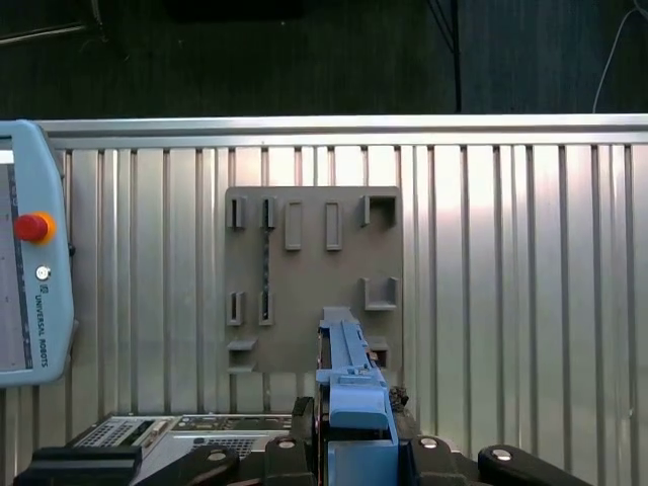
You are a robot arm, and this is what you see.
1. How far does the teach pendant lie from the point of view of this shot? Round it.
17 in
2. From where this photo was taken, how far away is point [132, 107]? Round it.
51 in
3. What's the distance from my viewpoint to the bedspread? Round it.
Not in the image
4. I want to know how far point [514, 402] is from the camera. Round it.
19 in
